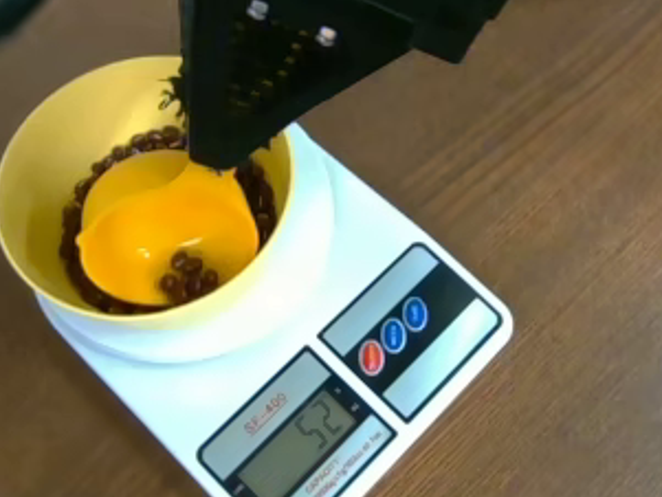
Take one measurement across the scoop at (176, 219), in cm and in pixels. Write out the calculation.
True size ≈ 6.4 cm
Opposite edges: (79, 257), (243, 194)
Size in pixels = √((243 - 79)² + (257 - 194)²) = 176 px
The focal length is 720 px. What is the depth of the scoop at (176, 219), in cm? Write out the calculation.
Distance = focal length · true size / size in pixels = 720 · 6.4 / 176 = 26.2 cm
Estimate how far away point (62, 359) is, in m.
0.342
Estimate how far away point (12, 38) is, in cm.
42.3
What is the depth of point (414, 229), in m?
0.341
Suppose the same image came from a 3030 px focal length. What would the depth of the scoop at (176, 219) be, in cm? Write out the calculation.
Distance = focal length · true size / size in pixels = 3030 · 6.4 / 176 = 110.2 cm
